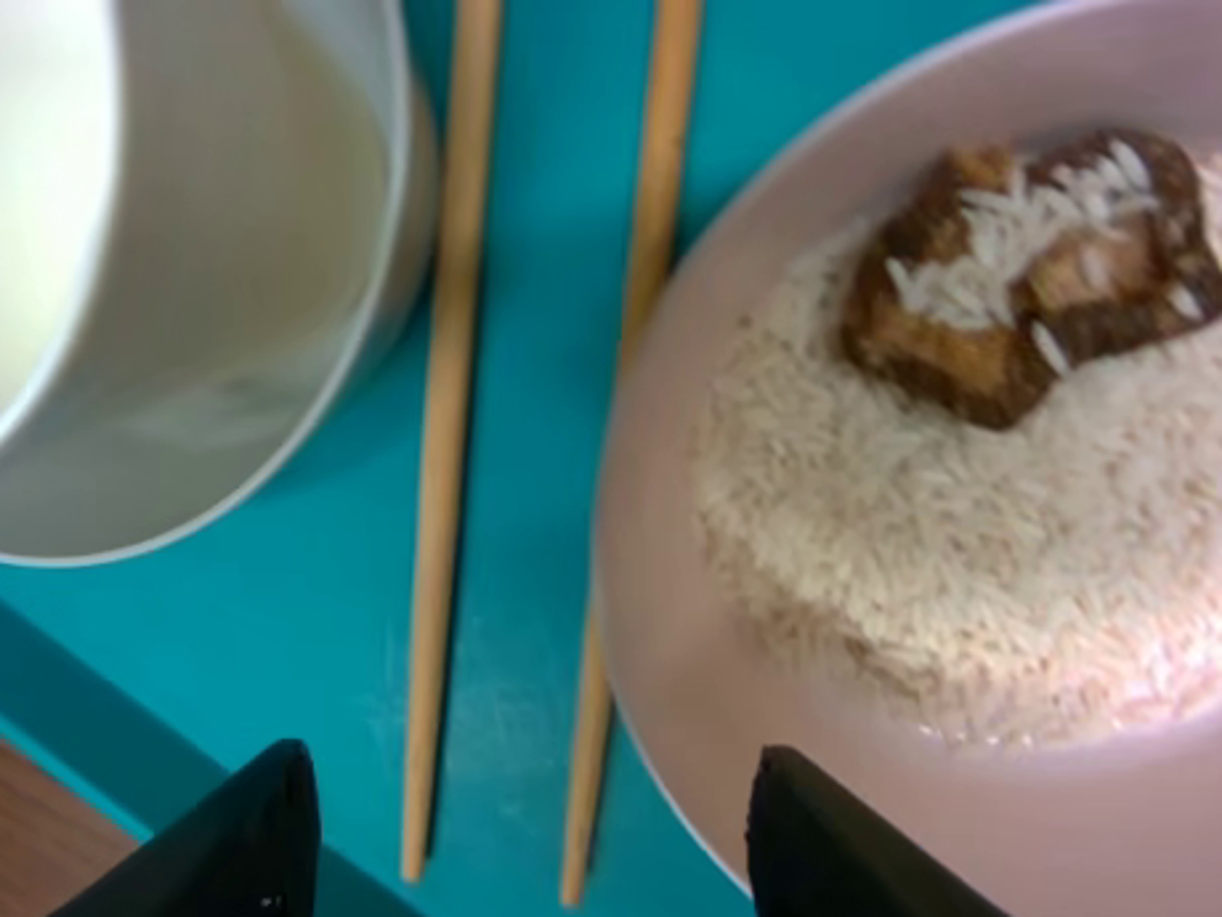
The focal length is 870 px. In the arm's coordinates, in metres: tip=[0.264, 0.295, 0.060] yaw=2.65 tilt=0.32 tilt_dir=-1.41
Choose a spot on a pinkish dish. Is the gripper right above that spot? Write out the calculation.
Pinkish dish: at (710, 705)
Going straight down, the gripper lands at: (599, 606)
Gap right in the picture: about 0.020 m
Gap up in the picture: about -0.006 m
Picture right, in the arm's axes = (cos(yaw), sin(yaw)) = (cos(2.65), sin(2.65)) = (-0.882, 0.472)
Picture up, in the arm's axes = (-sin(yaw), cos(yaw)) = (-0.472, -0.882)
Move = gap right * picture right + gap up * picture up = 0.020 * (-0.882, 0.472) + (-0.006) * (-0.472, -0.882) = (-0.015, 0.015) m
Target = tip + move = (0.264, 0.295) + (-0.015, 0.015) = (0.249, 0.310) m
Length of the move = sqrt((-0.015)^2 + 0.015^2) = 0.021 m
Lined up (within 0.02 m)? 0.021 >= 0.02, so no
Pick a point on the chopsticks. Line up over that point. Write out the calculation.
Chopsticks: at (444, 426)
Going straight down, the gripper lands at: (599, 606)
Gap right in the picture: about -0.029 m
Gap up in the picture: about 0.032 m
Picture right, in the arm's axes = (cos(yaw), sin(yaw)) = (cos(2.65), sin(2.65)) = (-0.882, 0.472)
Picture up, in the arm's axes = (-sin(yaw), cos(yaw)) = (-0.472, -0.882)
Move = gap right * picture right + gap up * picture up = -0.029 * (-0.882, 0.472) + 0.032 * (-0.472, -0.882) = (0.010, -0.042) m
Target = tip + move = (0.264, 0.295) + (0.010, -0.042) = (0.274, 0.253) m
Length of the move = sqrt(0.010^2 + (-0.042)^2) = 0.043 m
Lined up before moving (within 0.02 m)? 0.043 >= 0.02, so no
